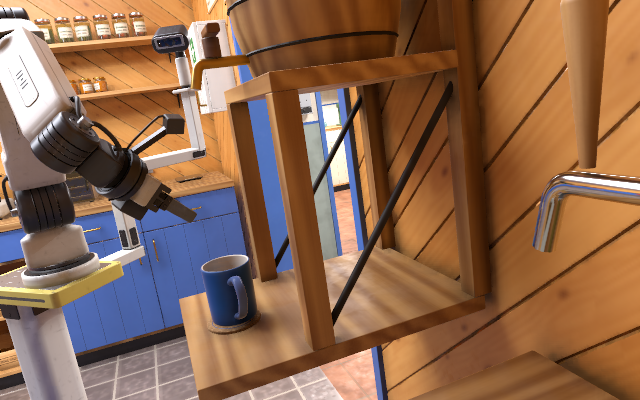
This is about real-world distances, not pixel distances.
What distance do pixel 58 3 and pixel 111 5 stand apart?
29.8 cm

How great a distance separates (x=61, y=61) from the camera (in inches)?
112.87

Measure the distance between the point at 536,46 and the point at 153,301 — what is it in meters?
2.555

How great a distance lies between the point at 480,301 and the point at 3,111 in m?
0.839

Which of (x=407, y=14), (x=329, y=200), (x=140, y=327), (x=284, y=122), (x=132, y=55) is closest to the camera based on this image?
(x=284, y=122)

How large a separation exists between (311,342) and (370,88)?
0.536 metres

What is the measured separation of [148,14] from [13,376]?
7.535 ft

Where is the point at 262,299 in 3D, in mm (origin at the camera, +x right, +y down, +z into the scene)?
(-105, 182, 842)

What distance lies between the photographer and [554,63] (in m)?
0.544

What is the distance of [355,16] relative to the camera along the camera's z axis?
2.075 feet

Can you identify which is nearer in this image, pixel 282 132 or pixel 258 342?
pixel 282 132

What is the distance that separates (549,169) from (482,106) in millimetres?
143

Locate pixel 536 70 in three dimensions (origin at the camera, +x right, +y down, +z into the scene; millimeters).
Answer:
(268, -160, 571)

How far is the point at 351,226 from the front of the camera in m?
4.683

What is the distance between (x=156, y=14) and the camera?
3016 mm

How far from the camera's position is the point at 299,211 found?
602 millimetres

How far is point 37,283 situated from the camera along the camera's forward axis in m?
0.850

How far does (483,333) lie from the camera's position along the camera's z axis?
0.786m

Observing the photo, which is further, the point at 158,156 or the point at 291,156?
the point at 158,156

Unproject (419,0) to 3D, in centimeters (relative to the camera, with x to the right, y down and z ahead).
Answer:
(16.4, -33.0, 76.1)

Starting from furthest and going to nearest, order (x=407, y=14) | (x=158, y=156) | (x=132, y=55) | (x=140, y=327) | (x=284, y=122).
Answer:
(x=132, y=55)
(x=140, y=327)
(x=158, y=156)
(x=407, y=14)
(x=284, y=122)

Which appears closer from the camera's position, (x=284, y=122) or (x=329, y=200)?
(x=284, y=122)

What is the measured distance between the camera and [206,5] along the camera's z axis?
258.6 cm
